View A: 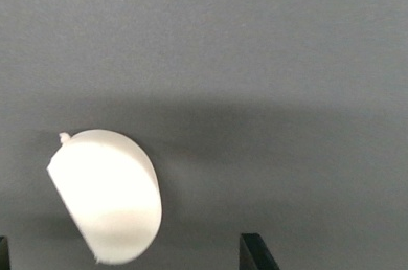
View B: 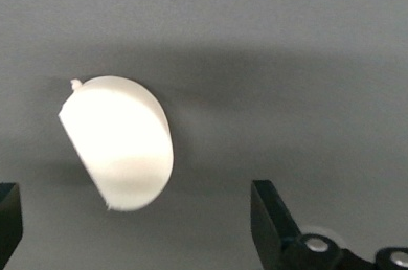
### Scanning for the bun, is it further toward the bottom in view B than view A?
no

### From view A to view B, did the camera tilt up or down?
down

